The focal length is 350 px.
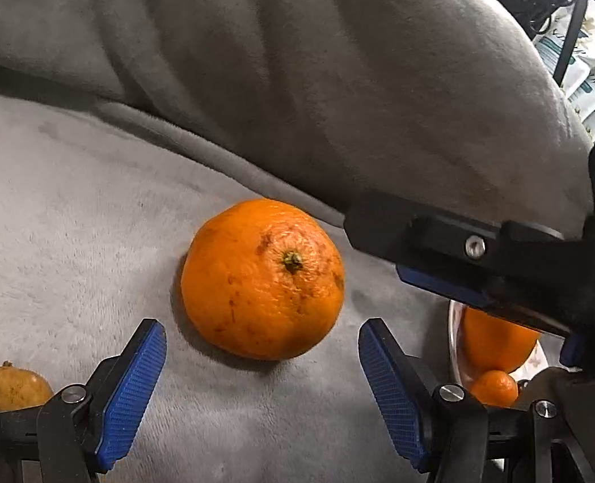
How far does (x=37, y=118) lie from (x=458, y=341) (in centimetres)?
32.2

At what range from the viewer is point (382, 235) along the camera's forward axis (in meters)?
0.094

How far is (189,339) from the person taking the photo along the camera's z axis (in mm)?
145

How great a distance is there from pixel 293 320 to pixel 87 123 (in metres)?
0.173

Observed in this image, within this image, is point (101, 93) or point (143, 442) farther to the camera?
point (101, 93)

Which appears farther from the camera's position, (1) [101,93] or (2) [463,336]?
(2) [463,336]

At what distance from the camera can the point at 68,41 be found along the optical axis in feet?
0.488

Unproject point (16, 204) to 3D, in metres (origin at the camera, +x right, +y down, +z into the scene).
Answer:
(-0.133, -0.017, 0.126)

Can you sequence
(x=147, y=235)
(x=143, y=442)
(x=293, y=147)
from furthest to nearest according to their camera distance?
1. (x=293, y=147)
2. (x=147, y=235)
3. (x=143, y=442)

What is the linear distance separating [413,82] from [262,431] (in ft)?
0.645

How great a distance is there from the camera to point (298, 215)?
0.149 m

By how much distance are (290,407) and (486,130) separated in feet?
0.665

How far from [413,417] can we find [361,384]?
114 millimetres

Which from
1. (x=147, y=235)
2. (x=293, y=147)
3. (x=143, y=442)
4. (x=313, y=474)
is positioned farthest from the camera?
(x=293, y=147)

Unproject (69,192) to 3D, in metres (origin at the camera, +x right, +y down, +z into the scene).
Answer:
(-0.115, -0.025, 0.149)

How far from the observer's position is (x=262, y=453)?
129mm

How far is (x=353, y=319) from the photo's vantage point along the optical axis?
207 millimetres

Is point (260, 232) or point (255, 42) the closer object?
point (260, 232)

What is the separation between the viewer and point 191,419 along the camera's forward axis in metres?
0.123

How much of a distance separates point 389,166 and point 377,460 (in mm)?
179

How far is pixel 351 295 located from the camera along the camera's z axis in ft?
0.721

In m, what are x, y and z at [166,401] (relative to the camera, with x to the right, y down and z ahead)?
(-0.051, 0.065, 0.122)

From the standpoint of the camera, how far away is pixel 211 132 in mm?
216
